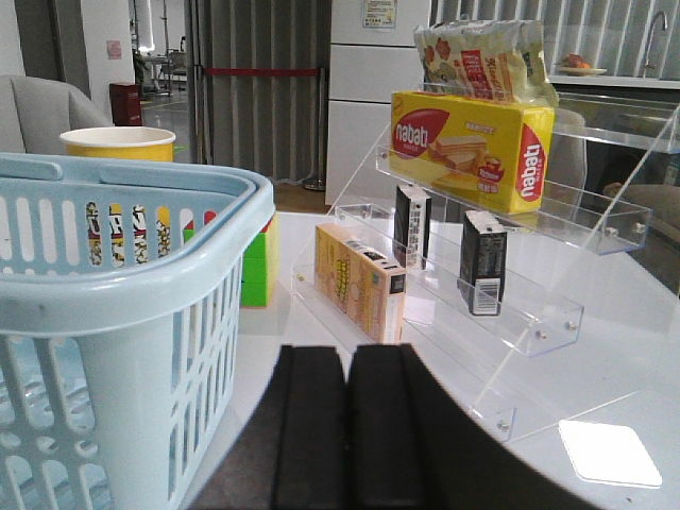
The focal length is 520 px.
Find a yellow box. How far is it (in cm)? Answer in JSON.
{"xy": [480, 151], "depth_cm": 47.1}
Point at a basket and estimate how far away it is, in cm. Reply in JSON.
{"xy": [119, 305], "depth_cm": 20.5}
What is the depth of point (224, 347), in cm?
36.0
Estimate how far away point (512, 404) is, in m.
0.45
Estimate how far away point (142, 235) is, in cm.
41.9
